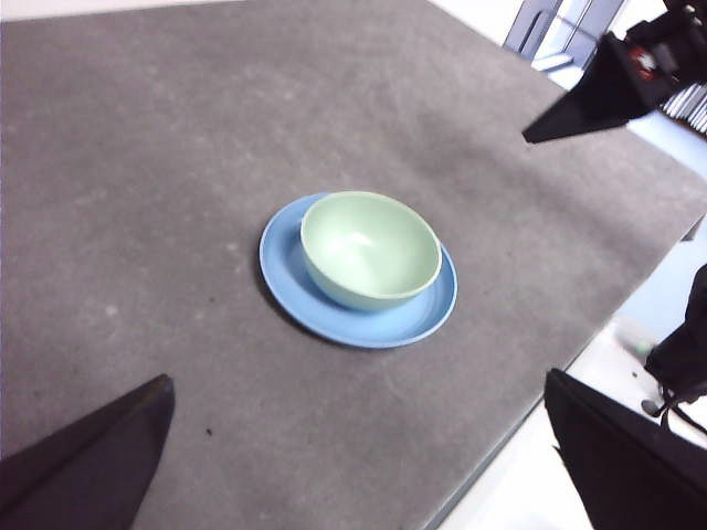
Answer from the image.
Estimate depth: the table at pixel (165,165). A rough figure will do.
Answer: Roughly 55 cm.
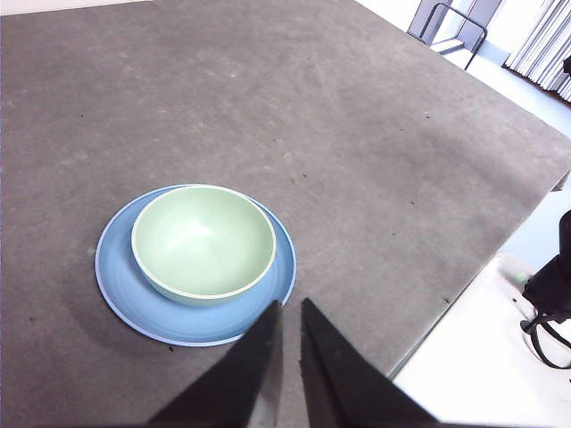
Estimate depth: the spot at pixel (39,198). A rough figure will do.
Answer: Roughly 45 cm.
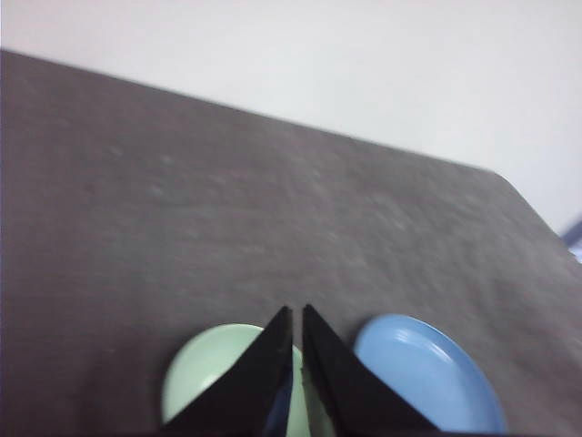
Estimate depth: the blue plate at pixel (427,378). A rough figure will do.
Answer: Roughly 51 cm.
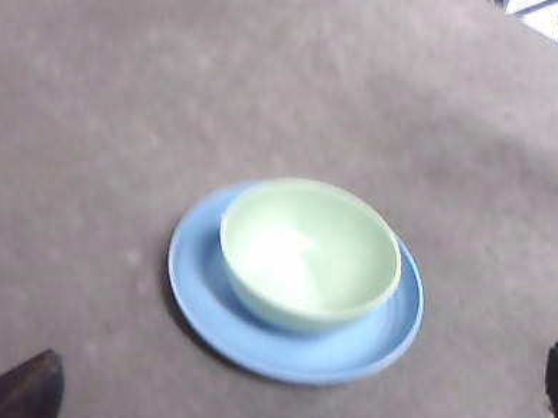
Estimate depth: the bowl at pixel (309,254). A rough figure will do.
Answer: Roughly 54 cm.
